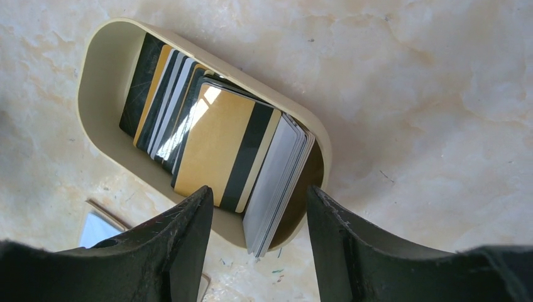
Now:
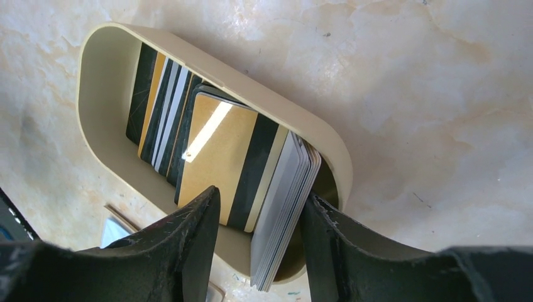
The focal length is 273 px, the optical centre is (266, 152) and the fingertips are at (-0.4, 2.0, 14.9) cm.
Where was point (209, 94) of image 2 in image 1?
[213, 84]
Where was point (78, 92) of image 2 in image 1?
[79, 84]
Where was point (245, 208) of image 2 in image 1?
[238, 189]
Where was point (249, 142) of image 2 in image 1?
[246, 126]
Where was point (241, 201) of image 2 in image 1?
[234, 183]
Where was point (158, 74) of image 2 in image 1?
[161, 68]
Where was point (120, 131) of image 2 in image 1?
[114, 123]
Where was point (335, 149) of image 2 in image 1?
[322, 132]
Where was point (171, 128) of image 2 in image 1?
[171, 116]
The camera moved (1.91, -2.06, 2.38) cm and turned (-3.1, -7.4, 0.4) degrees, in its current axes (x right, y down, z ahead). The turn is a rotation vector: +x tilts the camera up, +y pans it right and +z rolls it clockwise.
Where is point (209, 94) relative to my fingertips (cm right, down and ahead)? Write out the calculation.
Match in image 1: (213, 84)
Lens distortion: small
Without the rotation = (213, 84) rotated by (3.1, 7.4, -0.4) degrees = (248, 70)
Disparity in x = 248 - 209 = 39 px
Pixels from centre = 248 - 266 = -18 px
Depth = (focal length * move right - pixels from centre * move ahead) / disparity = (273 * 1.91 - (-18) * 2.38) / 39 = (521.43 - (-42.84)) / 39 = 564.27 / 39 = 14.5 cm
Right of the camera = (x - centre x) * depth / focal length = (209 - 266) * 14.5 / 273 = -3.0 cm
Down from the camera = (y - centre y) * depth / focal length = (94 - 152) * 14.5 / 273 = -3.1 cm
From the fingertips = (right, down, depth) - fingertips = (-3.0, -3.1, 14.5) - (-0.4, 2.0, 14.9) = (-2.6, -5.1, -0.4) cm
Would closing now pinch that exact spot? no
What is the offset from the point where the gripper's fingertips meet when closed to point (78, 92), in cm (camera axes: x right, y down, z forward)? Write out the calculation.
Match in image 1: (79, 84)
Lens distortion: small
Without the rotation = (79, 84) rotated by (3.1, 7.4, -0.4) degrees = (124, 75)
Disparity in x = 124 - 78 = 46 px
Pixels from centre = 124 - 266 = -142 px
Depth = (focal length * move right - pixels from centre * move ahead) / disparity = (273 * 1.91 - (-142) * 2.38) / 46 = (521.43 - (-337.96)) / 46 = 859.39 / 46 = 18.7 cm
Right of the camera: about -13.1 cm
Down from the camera: about -4.2 cm
From the fingertips = (right, down, depth) - fingertips = (-13.1, -4.2, 18.7) - (-0.4, 2.0, 14.9) = (-12.7, -6.2, 3.8) cm
Would closing now pinch that exact spot? no
